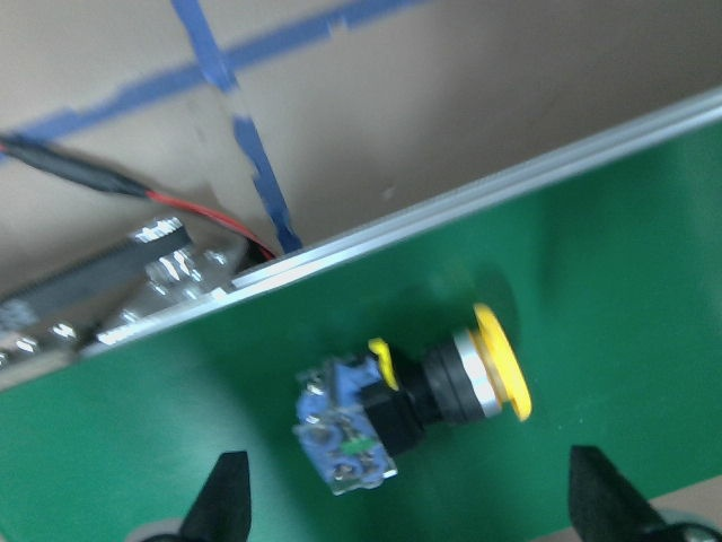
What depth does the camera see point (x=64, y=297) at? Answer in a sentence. The depth of point (x=64, y=297) is 19.4 centimetres.
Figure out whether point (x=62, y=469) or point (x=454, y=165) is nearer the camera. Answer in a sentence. In the comparison between point (x=454, y=165) and point (x=62, y=469), the closer to the camera is point (x=62, y=469).
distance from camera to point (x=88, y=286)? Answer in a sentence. From where the picture was taken, point (x=88, y=286) is about 19.6 centimetres away.
